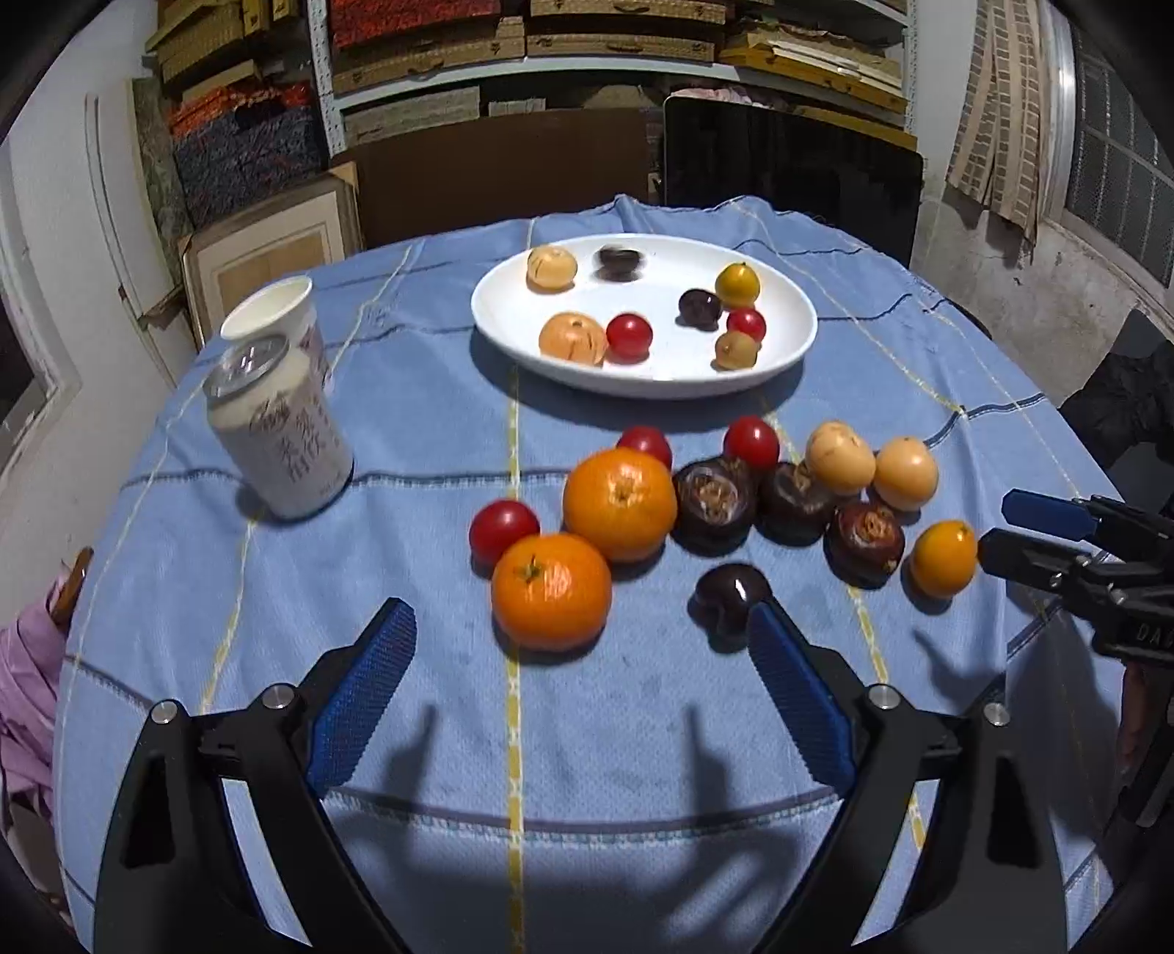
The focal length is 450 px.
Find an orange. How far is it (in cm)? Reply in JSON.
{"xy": [551, 591], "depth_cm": 15.2}
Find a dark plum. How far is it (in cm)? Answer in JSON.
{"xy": [731, 599], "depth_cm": 16.1}
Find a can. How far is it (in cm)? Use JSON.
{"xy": [276, 426], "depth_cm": 17.6}
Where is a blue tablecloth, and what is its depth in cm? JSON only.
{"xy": [412, 734], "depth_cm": 14.7}
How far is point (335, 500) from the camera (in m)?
0.227
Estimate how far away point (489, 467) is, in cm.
23.7
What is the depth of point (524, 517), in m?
0.185
